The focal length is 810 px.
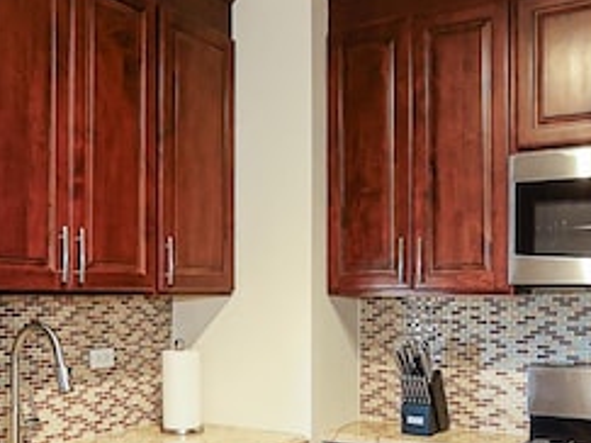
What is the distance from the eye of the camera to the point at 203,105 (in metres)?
2.94

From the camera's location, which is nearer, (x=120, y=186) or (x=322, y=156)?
(x=120, y=186)

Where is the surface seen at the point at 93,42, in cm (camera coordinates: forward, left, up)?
(244, 60, 52)

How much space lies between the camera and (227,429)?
294 centimetres

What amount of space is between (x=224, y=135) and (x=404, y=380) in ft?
3.67

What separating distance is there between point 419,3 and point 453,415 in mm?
1497

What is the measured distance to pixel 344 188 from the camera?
303 cm

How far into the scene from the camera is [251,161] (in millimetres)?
3074

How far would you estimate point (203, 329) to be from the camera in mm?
3123

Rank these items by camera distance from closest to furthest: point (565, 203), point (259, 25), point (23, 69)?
point (23, 69) → point (565, 203) → point (259, 25)

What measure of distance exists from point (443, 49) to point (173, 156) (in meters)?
1.00

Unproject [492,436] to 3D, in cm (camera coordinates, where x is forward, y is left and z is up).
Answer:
(287, -70, -77)

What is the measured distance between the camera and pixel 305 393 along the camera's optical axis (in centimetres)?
284

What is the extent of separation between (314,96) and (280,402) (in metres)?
1.12

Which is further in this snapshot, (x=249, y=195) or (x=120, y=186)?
(x=249, y=195)

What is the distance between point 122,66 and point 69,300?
796 mm

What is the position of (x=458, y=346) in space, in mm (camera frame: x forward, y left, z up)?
(3055, -611, -477)

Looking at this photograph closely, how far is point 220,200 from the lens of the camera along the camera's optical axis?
2.99 m

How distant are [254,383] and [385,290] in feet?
1.94

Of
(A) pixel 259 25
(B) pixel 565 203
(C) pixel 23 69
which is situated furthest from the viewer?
(A) pixel 259 25

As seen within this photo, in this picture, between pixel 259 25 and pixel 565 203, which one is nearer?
pixel 565 203

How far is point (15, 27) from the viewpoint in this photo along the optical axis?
7.15 ft

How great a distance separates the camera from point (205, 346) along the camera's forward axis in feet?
10.2
